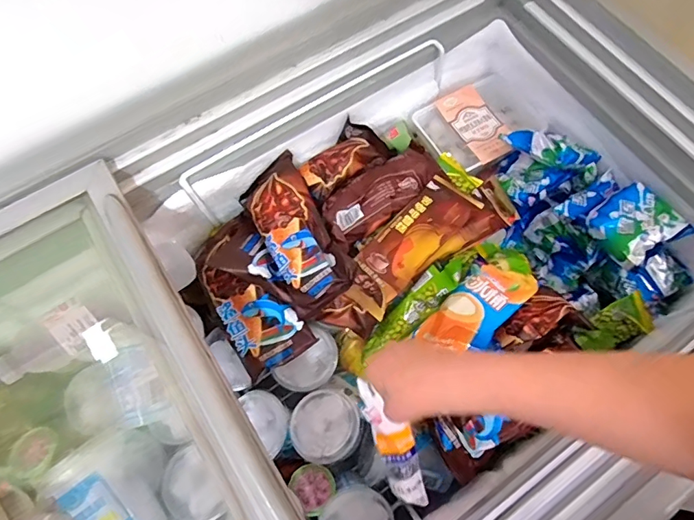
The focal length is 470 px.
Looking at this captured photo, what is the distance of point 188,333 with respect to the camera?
0.445m

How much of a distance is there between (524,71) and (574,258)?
290mm

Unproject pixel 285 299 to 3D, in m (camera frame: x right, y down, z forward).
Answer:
(-0.075, 0.048, 0.581)

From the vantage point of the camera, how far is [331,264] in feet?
1.821

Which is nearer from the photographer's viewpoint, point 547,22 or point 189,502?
point 189,502

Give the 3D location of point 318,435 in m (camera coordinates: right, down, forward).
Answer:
(-0.035, 0.214, 0.576)

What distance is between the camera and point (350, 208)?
0.615m

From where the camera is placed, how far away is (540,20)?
2.151ft

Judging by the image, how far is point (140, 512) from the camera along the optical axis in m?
0.487

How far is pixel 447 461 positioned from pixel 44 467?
468 mm

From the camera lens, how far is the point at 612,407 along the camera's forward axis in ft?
0.989

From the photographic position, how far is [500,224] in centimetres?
61.4

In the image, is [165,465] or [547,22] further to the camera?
[547,22]

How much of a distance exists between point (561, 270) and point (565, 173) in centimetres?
13.6

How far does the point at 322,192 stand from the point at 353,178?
4.7 centimetres

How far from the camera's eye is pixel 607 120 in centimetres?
62.1

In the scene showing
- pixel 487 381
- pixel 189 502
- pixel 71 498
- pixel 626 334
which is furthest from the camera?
pixel 626 334

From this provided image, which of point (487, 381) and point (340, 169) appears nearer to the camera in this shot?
point (487, 381)

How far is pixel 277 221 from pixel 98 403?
0.307 meters

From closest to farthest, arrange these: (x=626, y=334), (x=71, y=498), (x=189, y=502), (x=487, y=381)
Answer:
(x=487, y=381)
(x=71, y=498)
(x=189, y=502)
(x=626, y=334)

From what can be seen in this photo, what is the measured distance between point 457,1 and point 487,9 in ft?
0.170

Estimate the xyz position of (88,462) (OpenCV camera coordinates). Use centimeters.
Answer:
(-25.7, 20.2, 48.2)

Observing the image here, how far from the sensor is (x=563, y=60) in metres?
0.642
